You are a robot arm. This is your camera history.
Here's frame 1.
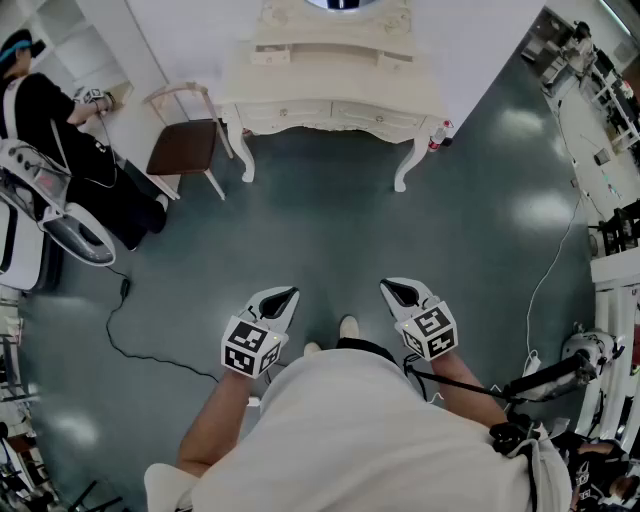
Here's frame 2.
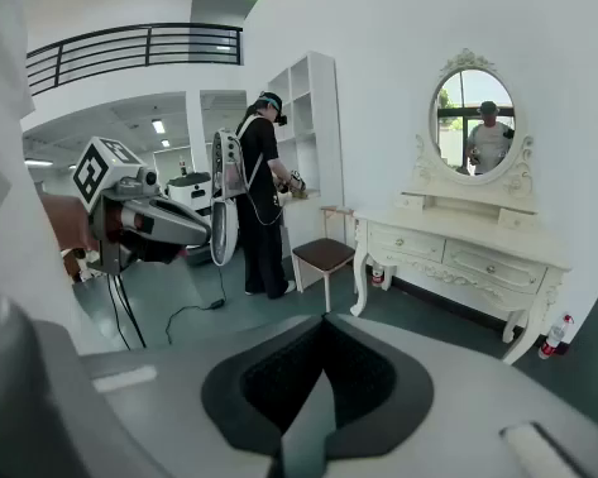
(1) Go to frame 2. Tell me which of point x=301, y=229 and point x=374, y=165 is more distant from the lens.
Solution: Point x=301, y=229
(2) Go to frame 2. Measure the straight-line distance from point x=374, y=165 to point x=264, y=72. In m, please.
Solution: Around 1.833 meters
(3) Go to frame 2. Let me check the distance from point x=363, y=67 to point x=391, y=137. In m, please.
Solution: Around 0.508 meters
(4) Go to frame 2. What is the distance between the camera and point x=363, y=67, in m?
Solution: Around 0.883 meters
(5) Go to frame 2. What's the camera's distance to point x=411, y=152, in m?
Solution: Around 0.865 meters
